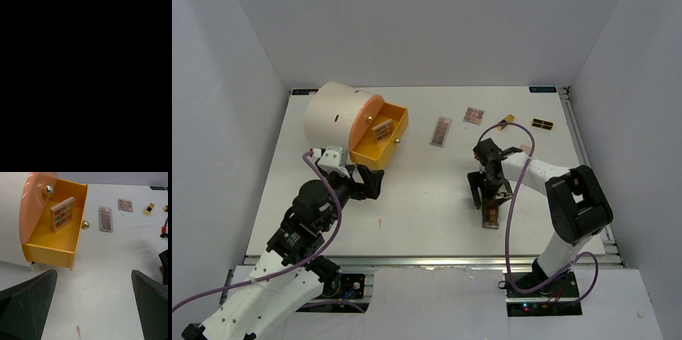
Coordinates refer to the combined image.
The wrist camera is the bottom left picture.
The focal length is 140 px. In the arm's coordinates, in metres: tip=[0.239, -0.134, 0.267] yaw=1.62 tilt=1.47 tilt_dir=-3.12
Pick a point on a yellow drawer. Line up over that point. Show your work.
Yellow drawer: pixel (59, 238)
Going straight down, the gripper lands at: (71, 315)
Error right in the picture ≈ -0.058 m
Error up in the picture ≈ 0.161 m
Picture right, in the arm's axes = (cos(yaw), sin(yaw)) = (cos(1.62), sin(1.62)) = (-0.049, 0.999)
Picture up, in the arm's axes = (-sin(yaw), cos(yaw)) = (-0.999, -0.049)
Move = error right · picture right + error up · picture up = -0.058 · (-0.049, 0.999) + 0.161 · (-0.999, -0.049) = (-0.158, -0.066) m
Target = tip + move = (0.239, -0.134) + (-0.158, -0.066) = (0.081, -0.200) m
Distance to move = √((-0.158)² + (-0.066)²) = 0.171 m
Already lined up (within 0.02 m)? 0.171 ≥ 0.02, so no
